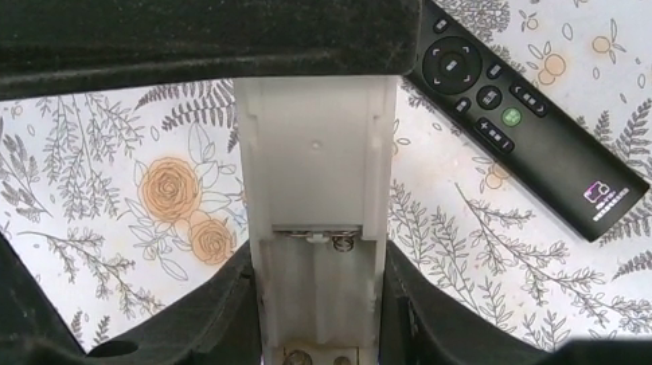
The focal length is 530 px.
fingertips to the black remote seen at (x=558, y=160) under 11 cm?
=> No
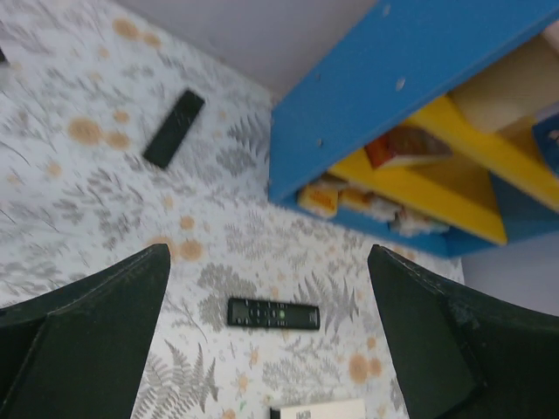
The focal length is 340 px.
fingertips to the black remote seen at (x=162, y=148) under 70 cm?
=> Yes
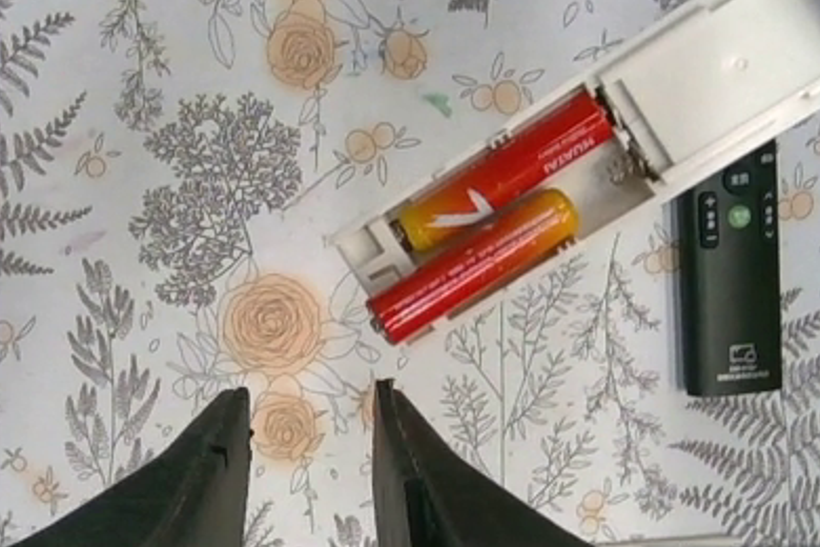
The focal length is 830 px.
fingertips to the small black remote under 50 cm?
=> Yes
